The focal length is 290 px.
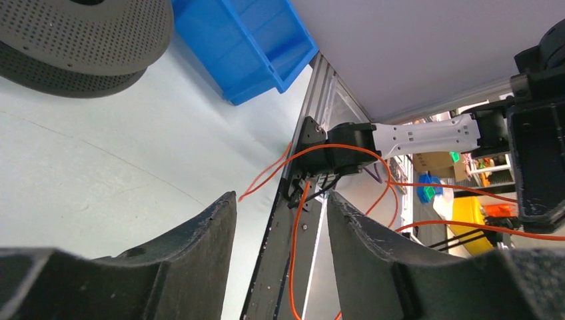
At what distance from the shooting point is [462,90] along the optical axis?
0.718 m

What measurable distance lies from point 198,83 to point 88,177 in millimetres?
206

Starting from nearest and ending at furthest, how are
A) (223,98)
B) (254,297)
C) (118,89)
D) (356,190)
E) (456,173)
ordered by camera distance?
1. (118,89)
2. (254,297)
3. (223,98)
4. (356,190)
5. (456,173)

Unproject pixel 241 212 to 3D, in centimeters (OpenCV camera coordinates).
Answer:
(-6.7, 8.0, 44.3)

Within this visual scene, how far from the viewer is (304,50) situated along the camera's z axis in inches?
19.39

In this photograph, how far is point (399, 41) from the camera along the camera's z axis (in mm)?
653

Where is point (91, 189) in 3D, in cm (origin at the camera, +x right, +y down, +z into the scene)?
(-20.7, 3.1, 30.5)

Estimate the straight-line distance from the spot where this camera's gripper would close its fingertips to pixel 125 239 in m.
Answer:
0.255

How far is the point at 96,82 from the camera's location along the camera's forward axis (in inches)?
12.38

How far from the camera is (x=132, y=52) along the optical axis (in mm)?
301

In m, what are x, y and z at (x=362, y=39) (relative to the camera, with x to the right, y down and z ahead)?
(0.184, -0.285, 0.671)

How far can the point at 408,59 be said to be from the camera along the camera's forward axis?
2.243 feet

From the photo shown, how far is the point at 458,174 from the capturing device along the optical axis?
11.288 ft

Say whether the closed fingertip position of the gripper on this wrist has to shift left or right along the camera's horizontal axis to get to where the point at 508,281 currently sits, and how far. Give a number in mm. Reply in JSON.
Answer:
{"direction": "right", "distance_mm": 28}

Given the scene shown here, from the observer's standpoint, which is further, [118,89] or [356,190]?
[356,190]

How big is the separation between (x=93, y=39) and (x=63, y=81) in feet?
0.181

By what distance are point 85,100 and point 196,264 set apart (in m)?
0.327

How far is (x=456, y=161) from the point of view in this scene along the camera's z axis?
3.306m

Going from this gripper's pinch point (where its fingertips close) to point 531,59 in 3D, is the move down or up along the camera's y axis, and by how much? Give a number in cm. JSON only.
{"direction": "up", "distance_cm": 10.9}

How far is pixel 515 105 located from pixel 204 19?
366mm

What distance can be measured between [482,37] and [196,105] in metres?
0.608

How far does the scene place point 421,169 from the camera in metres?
3.416

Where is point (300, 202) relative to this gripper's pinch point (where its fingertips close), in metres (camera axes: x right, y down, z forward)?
(0.030, 0.059, 0.385)

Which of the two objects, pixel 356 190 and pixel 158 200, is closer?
pixel 158 200

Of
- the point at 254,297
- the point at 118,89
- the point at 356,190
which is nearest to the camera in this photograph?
the point at 118,89

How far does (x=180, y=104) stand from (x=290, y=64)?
192 mm

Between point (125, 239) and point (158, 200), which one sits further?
point (158, 200)
